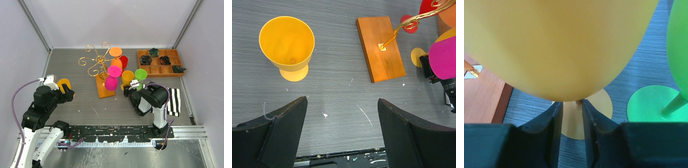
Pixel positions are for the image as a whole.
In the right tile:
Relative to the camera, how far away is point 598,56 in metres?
0.059

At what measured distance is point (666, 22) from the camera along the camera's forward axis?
0.741 ft

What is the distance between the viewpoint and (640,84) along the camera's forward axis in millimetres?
174

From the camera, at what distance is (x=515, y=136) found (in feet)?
0.134

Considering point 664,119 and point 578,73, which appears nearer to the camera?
point 578,73

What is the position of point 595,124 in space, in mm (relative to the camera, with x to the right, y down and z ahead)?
(12, 22, 79)

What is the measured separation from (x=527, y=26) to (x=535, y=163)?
0.056 metres

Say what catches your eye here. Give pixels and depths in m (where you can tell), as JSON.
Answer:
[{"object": "bowl", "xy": [558, 45], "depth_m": 0.050}, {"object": "thin stem", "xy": [578, 101]}]

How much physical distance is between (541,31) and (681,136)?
0.159ft

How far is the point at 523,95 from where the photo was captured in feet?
0.623

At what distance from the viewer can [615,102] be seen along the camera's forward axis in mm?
167

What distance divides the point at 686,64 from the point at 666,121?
107 mm

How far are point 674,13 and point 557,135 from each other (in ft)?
0.329

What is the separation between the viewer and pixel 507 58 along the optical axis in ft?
0.176

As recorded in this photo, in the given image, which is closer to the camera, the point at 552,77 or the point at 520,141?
the point at 520,141

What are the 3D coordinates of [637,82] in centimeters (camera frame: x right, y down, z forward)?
(8.1, -0.4, 17.6)

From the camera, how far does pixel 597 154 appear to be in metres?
0.061

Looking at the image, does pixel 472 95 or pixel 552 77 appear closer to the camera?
pixel 552 77
